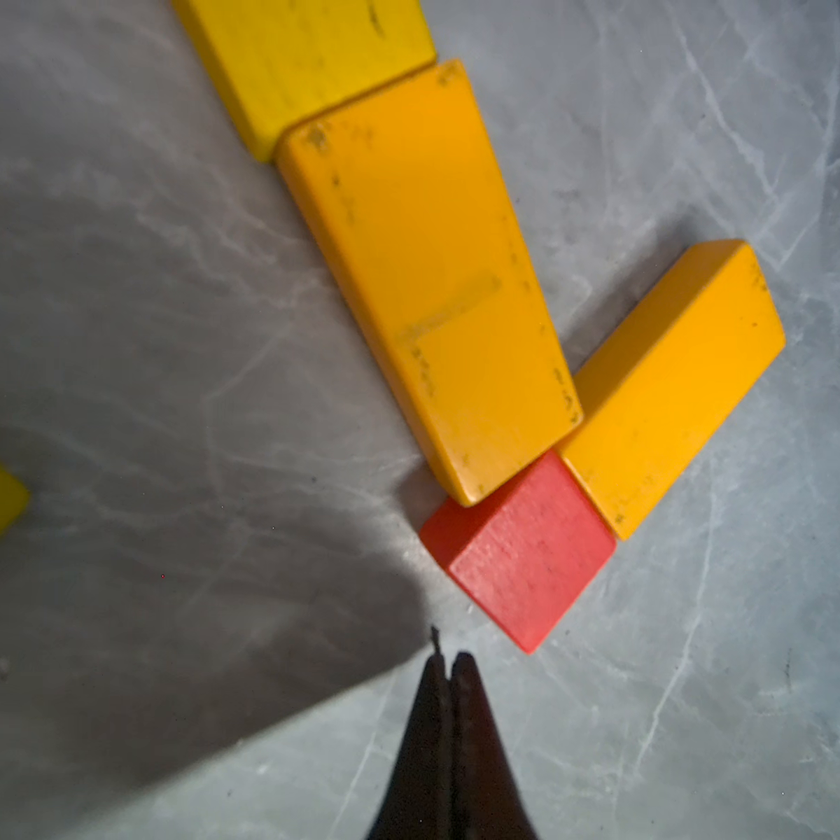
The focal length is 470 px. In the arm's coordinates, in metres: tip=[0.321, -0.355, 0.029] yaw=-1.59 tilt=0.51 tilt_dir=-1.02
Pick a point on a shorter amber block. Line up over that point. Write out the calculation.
Shorter amber block: at (677, 377)
Where the gripper would land: (431, 642)
Error right in the picture: about 0.052 m
Error up in the picture: about 0.056 m
Picture right, in the arm's axes = (cos(yaw), sin(yaw)) = (cos(-1.59), sin(-1.59)) = (-0.019, -1.000)
Picture up, in the arm's axes = (-sin(yaw), cos(yaw)) = (1.000, -0.019)
Move = error right * picture right + error up * picture up = 0.052 * (-0.019, -1.000) + 0.056 * (1.000, -0.019) = (0.055, -0.053) m
Target = tip + move = (0.321, -0.355) + (0.055, -0.053) = (0.376, -0.408) m
Length of the move = sqrt(0.055^2 + (-0.053)^2) = 0.076 m
Lined up already (within 0.02 m)? 0.076 >= 0.02, so no
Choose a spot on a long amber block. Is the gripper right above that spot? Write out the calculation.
Long amber block: at (430, 276)
Where the gripper would land: (431, 642)
Error right in the picture: about -0.006 m
Error up in the picture: about 0.074 m
Picture right, in the arm's axes = (cos(yaw), sin(yaw)) = (cos(-1.59), sin(-1.59)) = (-0.019, -1.000)
Picture up, in the arm's axes = (-sin(yaw), cos(yaw)) = (1.000, -0.019)
Move = error right * picture right + error up * picture up = -0.006 * (-0.019, -1.000) + 0.074 * (1.000, -0.019) = (0.074, 0.005) m
Target = tip + move = (0.321, -0.355) + (0.074, 0.005) = (0.395, -0.350) m
Length of the move = sqrt(0.074^2 + 0.005^2) = 0.074 m
Lined up (within 0.02 m)? 0.074 >= 0.02, so no
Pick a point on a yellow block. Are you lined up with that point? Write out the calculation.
Yellow block: at (306, 57)
Where the gripper would land: (431, 642)
Error right in the picture: about -0.023 m
Error up in the picture: about 0.101 m
Picture right, in the arm's axes = (cos(yaw), sin(yaw)) = (cos(-1.59), sin(-1.59)) = (-0.019, -1.000)
Picture up, in the arm's axes = (-sin(yaw), cos(yaw)) = (1.000, -0.019)
Move = error right * picture right + error up * picture up = -0.023 * (-0.019, -1.000) + 0.101 * (1.000, -0.019) = (0.101, 0.021) m
Target = tip + move = (0.321, -0.355) + (0.101, 0.021) = (0.422, -0.334) m
Length of the move = sqrt(0.101^2 + 0.021^2) = 0.103 m
Lined up (within 0.02 m)? 0.103 >= 0.02, so no
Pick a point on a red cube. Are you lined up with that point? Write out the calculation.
Red cube: at (523, 551)
Where the gripper would land: (431, 642)
Error right in the picture: about 0.014 m
Error up in the picture: about 0.024 m
Picture right, in the arm's axes = (cos(yaw), sin(yaw)) = (cos(-1.59), sin(-1.59)) = (-0.019, -1.000)
Picture up, in the arm's axes = (-sin(yaw), cos(yaw)) = (1.000, -0.019)
Move = error right * picture right + error up * picture up = 0.014 * (-0.019, -1.000) + 0.024 * (1.000, -0.019) = (0.024, -0.014) m
Target = tip + move = (0.321, -0.355) + (0.024, -0.014) = (0.345, -0.369) m
Length of the move = sqrt(0.024^2 + (-0.014)^2) = 0.028 m
Lined up (within 0.02 m)? 0.028 >= 0.02, so no
